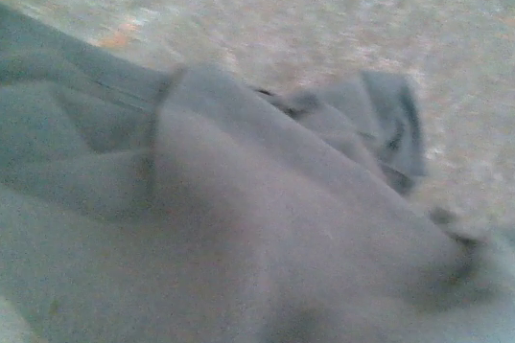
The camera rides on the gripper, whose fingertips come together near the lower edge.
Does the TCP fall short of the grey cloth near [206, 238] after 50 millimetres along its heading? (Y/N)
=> Y
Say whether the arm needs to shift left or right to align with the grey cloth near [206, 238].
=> Left
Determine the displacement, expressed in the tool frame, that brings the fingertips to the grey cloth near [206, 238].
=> 35 millimetres left, 24 millimetres down, 87 millimetres forward
